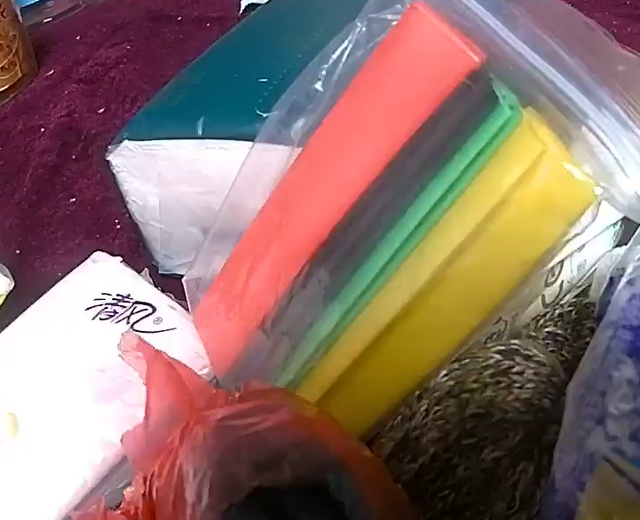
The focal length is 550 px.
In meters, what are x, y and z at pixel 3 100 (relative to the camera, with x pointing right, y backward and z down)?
(-0.197, -0.289, -0.105)

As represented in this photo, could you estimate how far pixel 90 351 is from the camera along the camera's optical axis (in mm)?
116

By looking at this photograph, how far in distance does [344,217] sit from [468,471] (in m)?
0.04

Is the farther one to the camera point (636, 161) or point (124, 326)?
point (124, 326)

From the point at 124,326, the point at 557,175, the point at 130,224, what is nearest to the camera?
the point at 557,175

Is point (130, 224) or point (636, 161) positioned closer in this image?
point (636, 161)

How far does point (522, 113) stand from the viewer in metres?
0.06

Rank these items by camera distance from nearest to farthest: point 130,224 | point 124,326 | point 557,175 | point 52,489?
point 557,175
point 52,489
point 124,326
point 130,224

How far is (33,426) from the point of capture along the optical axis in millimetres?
103

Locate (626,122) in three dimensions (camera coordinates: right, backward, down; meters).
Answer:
(0.041, -0.065, -0.020)

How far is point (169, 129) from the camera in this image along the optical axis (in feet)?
0.41

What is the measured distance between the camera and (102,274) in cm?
13.4

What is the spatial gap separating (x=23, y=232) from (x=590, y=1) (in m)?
0.39

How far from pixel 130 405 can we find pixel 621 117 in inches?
4.01

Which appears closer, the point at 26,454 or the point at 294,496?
the point at 294,496

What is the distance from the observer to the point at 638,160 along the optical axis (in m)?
0.06

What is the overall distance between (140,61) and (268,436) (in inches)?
10.96

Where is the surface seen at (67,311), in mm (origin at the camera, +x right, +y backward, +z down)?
(-63, -125, 11)

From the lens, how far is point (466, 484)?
7.1 centimetres

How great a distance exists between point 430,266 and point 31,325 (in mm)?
103

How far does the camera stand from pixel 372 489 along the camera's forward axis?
0.06 metres

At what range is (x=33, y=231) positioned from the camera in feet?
0.62

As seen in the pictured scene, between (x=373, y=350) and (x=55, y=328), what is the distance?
3.35 inches
